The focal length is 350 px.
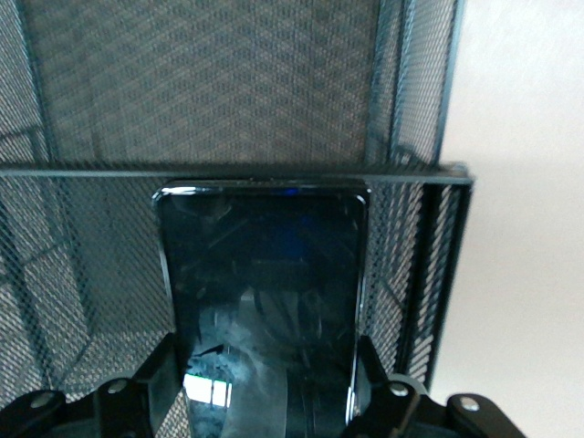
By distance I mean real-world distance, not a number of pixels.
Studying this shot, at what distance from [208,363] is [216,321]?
0.76 inches

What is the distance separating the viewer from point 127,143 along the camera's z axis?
0.26m

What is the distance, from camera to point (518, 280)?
32.9 cm

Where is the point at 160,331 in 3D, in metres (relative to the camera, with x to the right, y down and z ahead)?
(-0.120, 0.100, 0.315)

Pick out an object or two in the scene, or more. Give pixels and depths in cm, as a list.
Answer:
- long black phone (264,309): 13.9 cm

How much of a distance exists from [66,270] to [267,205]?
9.23 inches

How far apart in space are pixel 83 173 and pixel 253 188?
57mm

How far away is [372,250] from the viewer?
9.09 inches

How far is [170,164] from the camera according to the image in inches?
10.59

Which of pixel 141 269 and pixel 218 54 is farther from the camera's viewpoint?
pixel 141 269

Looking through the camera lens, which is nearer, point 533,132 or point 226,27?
point 226,27

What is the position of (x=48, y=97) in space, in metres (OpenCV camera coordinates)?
(-0.175, -0.088, 0.249)

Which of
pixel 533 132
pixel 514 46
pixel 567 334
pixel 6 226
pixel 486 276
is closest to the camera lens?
pixel 6 226

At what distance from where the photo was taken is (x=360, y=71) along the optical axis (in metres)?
0.25

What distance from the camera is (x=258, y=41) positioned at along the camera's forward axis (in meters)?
0.24

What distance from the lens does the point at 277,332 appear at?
0.14 metres

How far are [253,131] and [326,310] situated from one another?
170mm

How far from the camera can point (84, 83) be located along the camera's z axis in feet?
0.81
